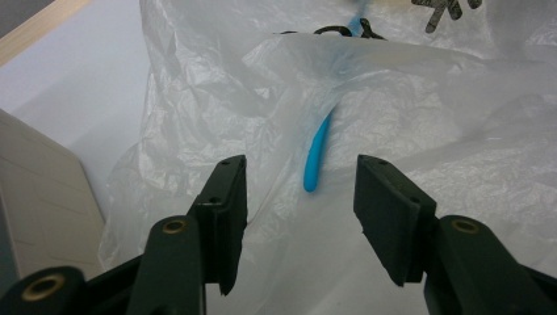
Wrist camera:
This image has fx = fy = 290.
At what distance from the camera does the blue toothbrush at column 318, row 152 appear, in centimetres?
16.7 cm
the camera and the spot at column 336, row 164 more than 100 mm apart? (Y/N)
Y
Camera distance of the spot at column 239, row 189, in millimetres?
90 mm
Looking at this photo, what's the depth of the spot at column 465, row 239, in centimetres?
6.3 cm
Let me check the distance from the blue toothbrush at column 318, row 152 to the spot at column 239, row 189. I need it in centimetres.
8.6 cm
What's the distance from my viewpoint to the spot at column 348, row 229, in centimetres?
15.2 cm
